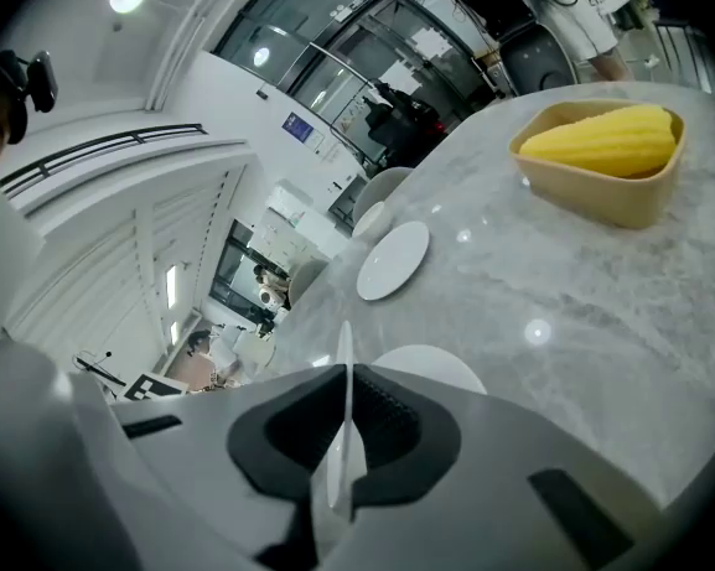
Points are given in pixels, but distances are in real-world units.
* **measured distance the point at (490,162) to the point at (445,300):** 24.2 cm
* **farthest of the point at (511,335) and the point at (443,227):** the point at (443,227)
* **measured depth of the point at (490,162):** 22.5 cm
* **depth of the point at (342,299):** 39.3 cm
